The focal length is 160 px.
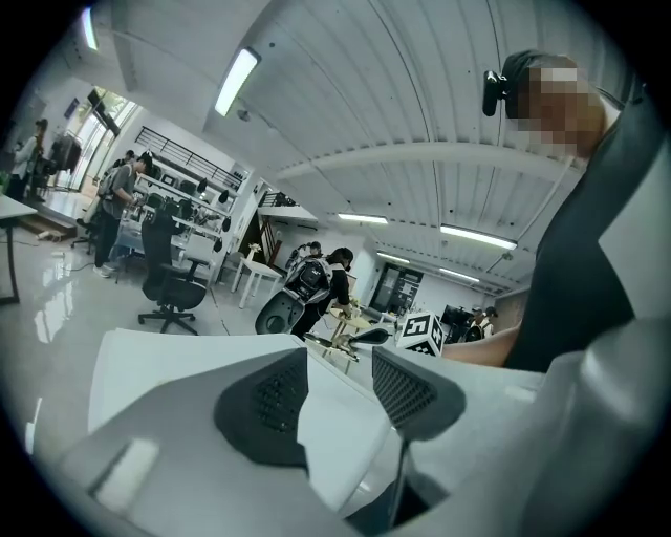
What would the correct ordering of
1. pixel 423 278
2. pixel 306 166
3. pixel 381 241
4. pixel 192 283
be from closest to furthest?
pixel 192 283 < pixel 306 166 < pixel 423 278 < pixel 381 241

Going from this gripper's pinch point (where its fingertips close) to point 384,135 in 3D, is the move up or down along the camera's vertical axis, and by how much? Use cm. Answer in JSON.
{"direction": "up", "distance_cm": 164.2}

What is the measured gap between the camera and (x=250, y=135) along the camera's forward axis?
211.7 cm

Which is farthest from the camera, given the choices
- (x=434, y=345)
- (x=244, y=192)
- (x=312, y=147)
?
(x=244, y=192)

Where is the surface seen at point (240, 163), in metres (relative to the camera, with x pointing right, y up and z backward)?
(-2.025, 2.242, -2.630)

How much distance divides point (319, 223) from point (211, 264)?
319.5 centimetres

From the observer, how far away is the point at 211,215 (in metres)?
2.540

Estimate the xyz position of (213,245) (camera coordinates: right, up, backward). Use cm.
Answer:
(-219.7, 43.5, -236.8)

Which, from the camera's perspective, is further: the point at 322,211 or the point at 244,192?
the point at 322,211

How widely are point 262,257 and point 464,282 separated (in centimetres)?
626.1

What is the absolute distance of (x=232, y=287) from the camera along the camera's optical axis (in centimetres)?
283.8

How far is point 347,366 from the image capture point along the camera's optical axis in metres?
2.032

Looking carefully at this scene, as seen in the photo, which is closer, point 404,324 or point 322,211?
point 404,324

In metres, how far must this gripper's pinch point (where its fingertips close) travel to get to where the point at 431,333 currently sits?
0.211

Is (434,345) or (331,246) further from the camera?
(331,246)

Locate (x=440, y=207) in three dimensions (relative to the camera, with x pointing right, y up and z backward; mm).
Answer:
(1687, 1042, -2240)

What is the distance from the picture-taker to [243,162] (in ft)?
8.705

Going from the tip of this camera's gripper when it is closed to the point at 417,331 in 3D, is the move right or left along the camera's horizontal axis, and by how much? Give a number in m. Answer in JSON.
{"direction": "right", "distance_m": 0.140}

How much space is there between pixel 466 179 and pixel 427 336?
2312 mm

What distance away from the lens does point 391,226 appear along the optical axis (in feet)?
12.251

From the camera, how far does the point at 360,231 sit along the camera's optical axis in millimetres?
4349

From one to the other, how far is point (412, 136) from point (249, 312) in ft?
10.991

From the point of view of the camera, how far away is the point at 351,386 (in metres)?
0.565

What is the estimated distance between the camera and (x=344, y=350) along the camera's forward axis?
0.348 m

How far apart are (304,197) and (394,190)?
2495mm

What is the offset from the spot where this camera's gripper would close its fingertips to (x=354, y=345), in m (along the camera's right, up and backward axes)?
(0.031, -0.120, -0.235)

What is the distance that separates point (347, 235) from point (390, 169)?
2504 millimetres
